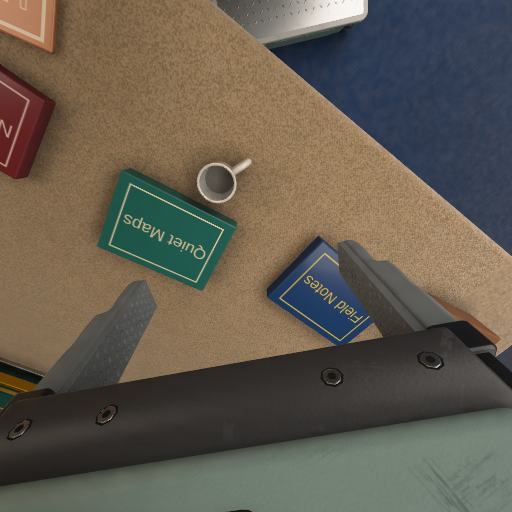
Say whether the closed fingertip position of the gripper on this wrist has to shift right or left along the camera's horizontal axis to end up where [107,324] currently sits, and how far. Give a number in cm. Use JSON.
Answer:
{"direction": "left", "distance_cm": 5.8}

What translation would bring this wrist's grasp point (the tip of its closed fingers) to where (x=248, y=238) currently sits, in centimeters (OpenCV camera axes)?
(-0.8, -4.8, 39.1)

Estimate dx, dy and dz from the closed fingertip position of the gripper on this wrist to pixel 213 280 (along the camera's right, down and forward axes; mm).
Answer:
(-88, 43, 429)

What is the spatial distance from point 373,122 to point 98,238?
1339 millimetres

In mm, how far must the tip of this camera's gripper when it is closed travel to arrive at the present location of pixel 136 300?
59

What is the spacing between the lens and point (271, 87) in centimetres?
43.3

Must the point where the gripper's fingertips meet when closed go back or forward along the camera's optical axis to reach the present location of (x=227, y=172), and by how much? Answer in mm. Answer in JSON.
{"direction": "forward", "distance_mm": 329}

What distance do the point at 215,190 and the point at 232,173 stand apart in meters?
0.076

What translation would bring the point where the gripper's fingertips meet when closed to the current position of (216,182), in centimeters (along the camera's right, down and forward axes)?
(-6.7, -15.0, 33.6)

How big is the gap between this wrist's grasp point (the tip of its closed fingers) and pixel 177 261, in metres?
0.392

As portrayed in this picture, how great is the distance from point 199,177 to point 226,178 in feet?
0.225

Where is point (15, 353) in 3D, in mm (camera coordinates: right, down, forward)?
(-600, 243, 648)

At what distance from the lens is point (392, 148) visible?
1345 mm

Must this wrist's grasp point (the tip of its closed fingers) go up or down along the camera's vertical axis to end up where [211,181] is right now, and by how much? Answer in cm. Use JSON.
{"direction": "up", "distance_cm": 15.1}

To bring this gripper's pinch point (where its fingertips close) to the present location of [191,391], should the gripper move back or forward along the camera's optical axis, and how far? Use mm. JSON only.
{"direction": "back", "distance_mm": 93}

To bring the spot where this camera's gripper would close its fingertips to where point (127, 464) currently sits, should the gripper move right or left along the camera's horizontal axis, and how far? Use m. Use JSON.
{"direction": "left", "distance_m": 0.016}

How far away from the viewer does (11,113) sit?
41.0cm

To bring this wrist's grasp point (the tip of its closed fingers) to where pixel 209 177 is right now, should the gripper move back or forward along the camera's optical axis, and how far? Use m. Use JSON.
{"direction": "forward", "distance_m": 0.331}

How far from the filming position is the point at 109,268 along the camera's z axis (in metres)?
0.560

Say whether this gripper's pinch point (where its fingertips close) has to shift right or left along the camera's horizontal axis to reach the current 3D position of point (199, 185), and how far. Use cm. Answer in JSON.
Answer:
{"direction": "left", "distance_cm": 8.7}
